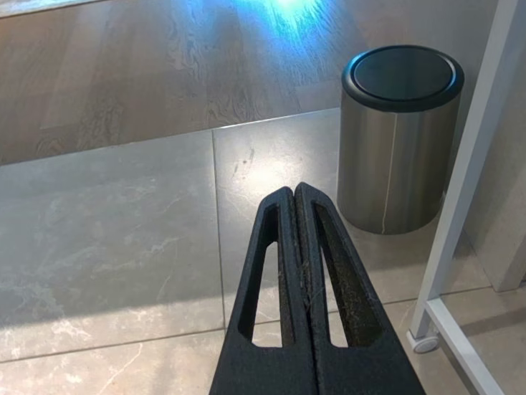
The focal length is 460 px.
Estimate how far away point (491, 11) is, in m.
0.681
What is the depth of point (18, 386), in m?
0.817
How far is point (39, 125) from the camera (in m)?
1.326
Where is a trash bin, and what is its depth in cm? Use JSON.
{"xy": [400, 79], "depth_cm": 78.5}
